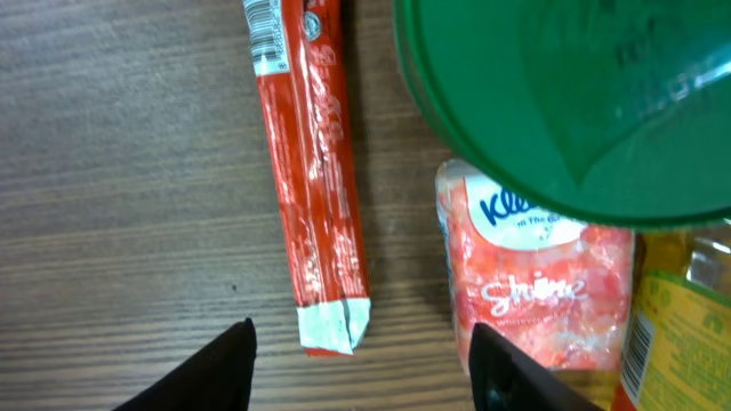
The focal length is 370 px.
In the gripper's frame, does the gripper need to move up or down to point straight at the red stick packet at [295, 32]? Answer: Move the gripper up.
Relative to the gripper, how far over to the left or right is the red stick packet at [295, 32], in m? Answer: Around 0.021 m to the left.
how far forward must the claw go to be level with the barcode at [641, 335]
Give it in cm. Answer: That'd be 2.0 cm.
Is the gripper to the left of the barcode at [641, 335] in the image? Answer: Yes.
